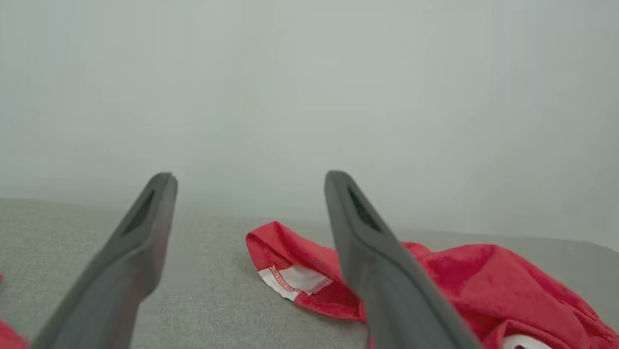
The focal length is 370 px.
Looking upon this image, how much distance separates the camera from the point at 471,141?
2.653 feet

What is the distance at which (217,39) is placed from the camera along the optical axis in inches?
21.30

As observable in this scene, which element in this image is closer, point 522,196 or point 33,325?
point 33,325

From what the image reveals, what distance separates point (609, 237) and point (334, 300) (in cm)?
113.0

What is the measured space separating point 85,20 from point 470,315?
551mm

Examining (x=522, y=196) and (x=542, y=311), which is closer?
(x=542, y=311)

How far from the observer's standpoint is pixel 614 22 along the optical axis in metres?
0.793

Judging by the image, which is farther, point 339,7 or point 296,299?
point 339,7

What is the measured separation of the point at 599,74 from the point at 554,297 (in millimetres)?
759

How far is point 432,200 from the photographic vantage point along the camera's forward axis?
0.852 meters

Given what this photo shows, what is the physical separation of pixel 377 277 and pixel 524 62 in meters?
0.823

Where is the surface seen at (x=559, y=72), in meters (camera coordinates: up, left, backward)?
(0.202, -0.488, -0.802)

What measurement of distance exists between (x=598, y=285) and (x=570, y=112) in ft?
1.517

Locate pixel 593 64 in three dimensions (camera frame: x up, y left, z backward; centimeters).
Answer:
(22.4, -56.8, -82.3)

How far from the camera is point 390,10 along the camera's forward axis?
0.620 m

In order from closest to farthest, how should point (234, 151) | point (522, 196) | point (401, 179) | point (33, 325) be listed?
point (33, 325) < point (234, 151) < point (401, 179) < point (522, 196)

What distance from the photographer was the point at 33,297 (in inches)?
9.49

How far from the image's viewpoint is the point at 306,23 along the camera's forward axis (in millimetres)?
580

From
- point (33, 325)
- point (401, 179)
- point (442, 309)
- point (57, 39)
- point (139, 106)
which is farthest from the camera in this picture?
point (401, 179)

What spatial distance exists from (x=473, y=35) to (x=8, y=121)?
0.788 meters

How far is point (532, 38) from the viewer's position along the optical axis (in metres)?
0.743

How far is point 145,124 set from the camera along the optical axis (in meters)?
0.562

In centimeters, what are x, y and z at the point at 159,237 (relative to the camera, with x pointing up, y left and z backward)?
(-1.5, 3.4, -8.3)
